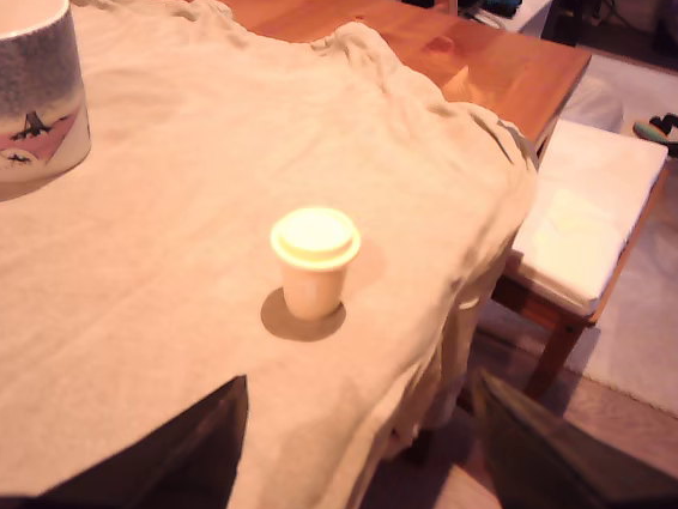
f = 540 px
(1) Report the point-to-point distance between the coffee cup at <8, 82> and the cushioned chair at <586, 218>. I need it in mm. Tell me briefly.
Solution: It comes to 713 millimeters.
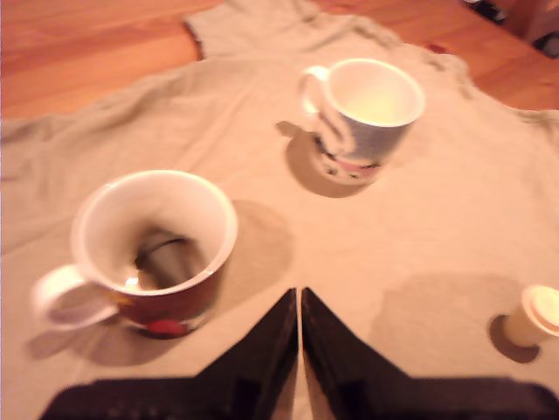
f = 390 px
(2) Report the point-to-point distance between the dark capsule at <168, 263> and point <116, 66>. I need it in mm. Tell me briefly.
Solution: It comes to 266 millimeters.
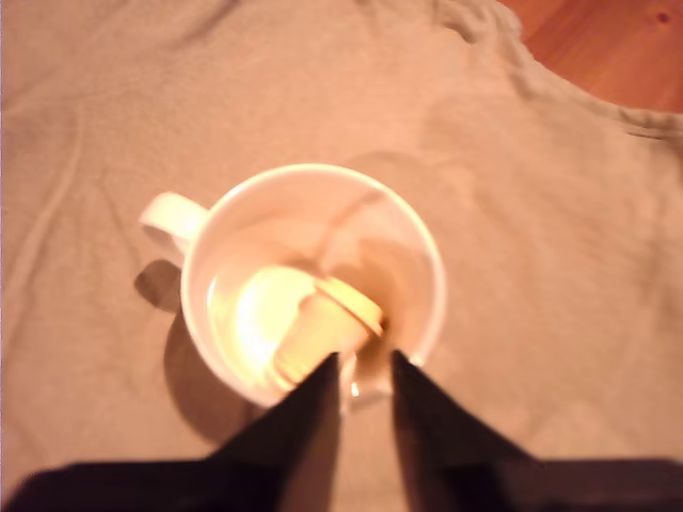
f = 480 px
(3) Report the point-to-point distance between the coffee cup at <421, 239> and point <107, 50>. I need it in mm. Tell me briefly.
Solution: It comes to 208 millimeters.
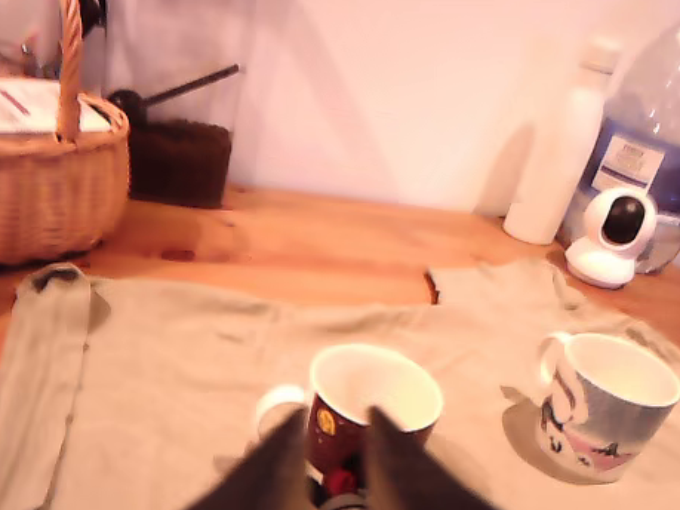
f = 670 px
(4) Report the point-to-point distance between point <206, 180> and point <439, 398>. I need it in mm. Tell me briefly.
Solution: It comes to 449 millimeters.
